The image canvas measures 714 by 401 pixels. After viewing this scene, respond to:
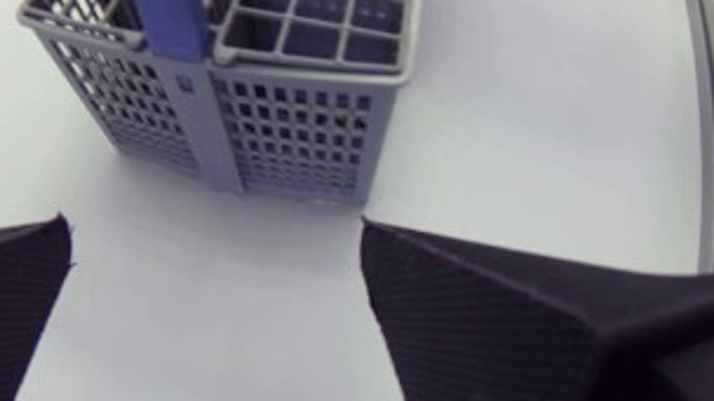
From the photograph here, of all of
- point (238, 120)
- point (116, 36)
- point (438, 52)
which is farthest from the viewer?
point (438, 52)

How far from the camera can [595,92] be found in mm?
310

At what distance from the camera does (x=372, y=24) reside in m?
0.171

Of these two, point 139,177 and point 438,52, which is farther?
point 438,52

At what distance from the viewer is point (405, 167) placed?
283mm

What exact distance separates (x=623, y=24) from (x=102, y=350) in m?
0.383

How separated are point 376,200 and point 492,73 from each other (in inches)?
4.26

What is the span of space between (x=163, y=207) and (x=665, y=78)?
33.2 centimetres

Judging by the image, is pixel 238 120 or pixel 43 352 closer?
pixel 238 120

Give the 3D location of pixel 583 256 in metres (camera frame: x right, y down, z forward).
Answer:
(0.123, 0.034, 0.271)

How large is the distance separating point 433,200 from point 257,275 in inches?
3.81

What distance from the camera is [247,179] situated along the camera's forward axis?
24.8cm

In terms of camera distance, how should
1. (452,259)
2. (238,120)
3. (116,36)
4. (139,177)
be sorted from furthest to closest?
(139,177)
(238,120)
(116,36)
(452,259)

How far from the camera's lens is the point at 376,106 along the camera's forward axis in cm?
17.5

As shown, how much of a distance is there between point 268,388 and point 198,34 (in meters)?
0.165

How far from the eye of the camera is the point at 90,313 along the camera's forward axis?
24.0cm

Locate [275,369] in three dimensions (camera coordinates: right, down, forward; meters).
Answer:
(-0.034, 0.080, 0.240)

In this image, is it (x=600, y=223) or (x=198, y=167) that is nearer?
(x=198, y=167)

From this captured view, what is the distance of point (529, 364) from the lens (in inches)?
2.39

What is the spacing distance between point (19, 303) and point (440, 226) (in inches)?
8.63

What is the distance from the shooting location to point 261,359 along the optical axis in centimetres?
24.1

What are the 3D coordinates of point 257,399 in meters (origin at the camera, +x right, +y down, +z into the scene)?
(-0.041, 0.094, 0.234)

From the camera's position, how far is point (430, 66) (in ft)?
1.009
